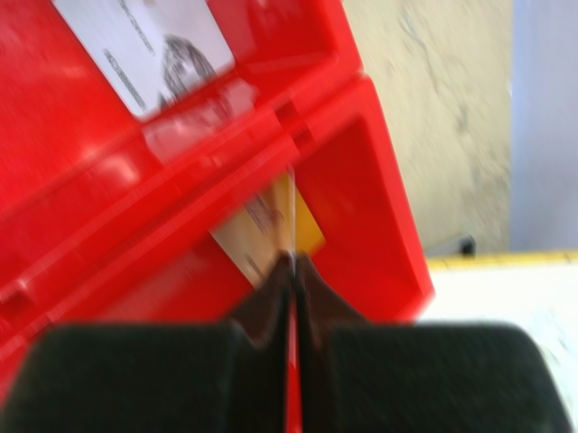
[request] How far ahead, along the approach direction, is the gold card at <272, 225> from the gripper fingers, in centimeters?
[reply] 4.0 cm.
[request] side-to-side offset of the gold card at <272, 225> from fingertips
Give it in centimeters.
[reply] 1.1 cm to the left.
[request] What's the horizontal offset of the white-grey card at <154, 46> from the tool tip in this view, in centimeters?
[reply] 5.7 cm to the left.
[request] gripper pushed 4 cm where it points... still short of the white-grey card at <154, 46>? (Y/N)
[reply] Y.
